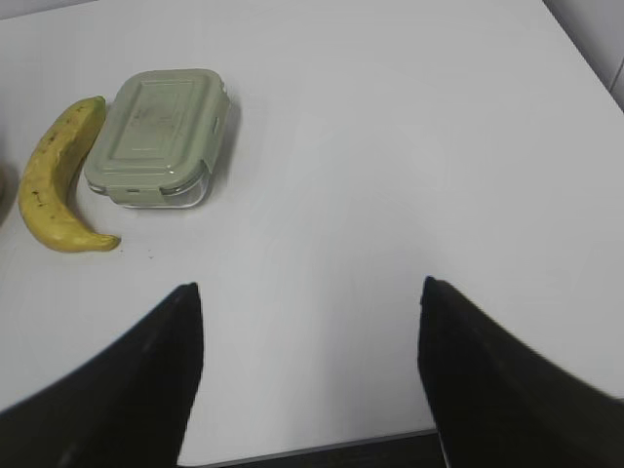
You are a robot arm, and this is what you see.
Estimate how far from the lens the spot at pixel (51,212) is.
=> About 41 centimeters from the camera.
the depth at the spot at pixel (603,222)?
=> I'd say 38 centimeters.
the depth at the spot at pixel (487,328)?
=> It's 9 centimeters away.
